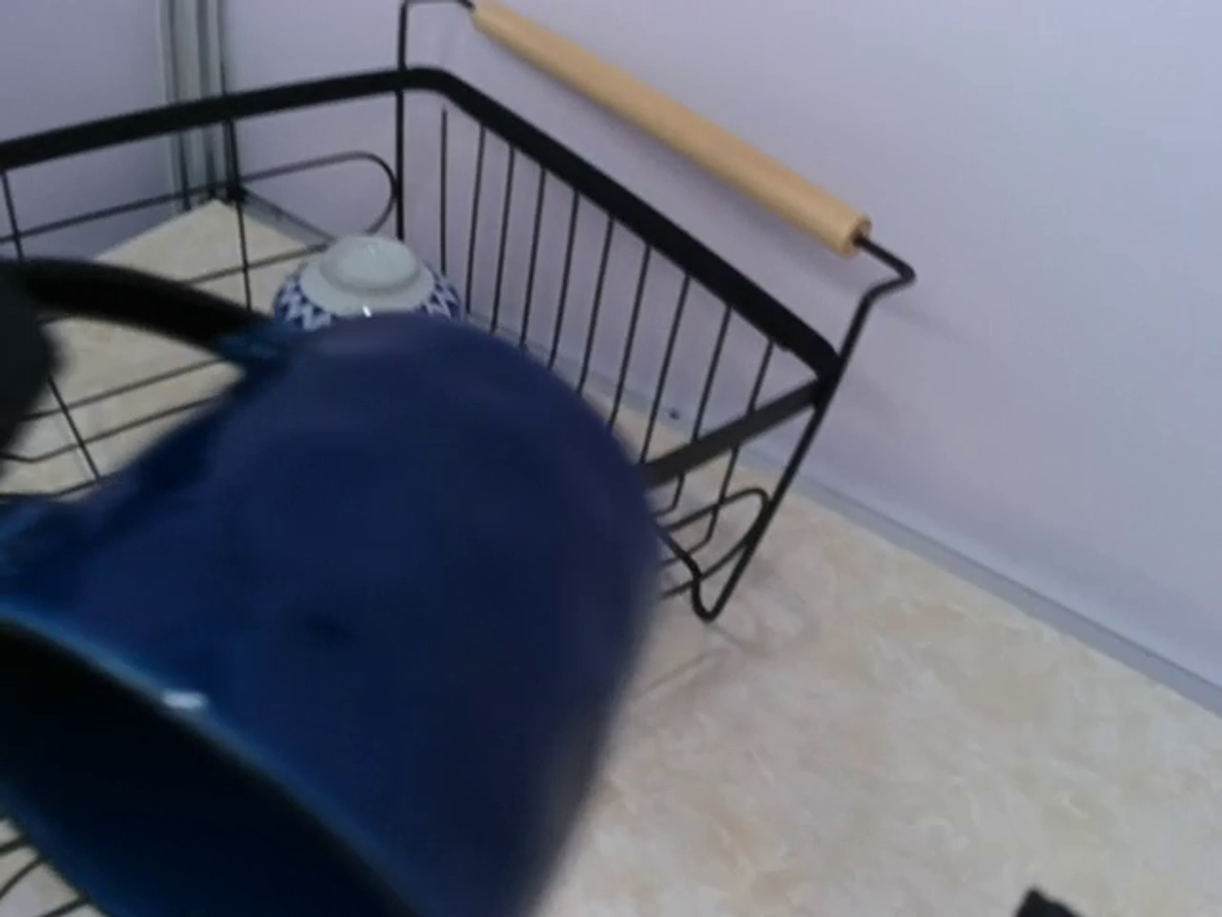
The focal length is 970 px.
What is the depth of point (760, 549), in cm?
49.7
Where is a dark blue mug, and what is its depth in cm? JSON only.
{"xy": [319, 654], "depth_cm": 9.2}
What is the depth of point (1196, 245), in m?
0.38
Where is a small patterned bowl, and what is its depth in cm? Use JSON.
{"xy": [367, 276], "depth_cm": 48.0}
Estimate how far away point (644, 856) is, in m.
0.36
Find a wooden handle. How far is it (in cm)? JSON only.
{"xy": [673, 123], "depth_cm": 39.7}
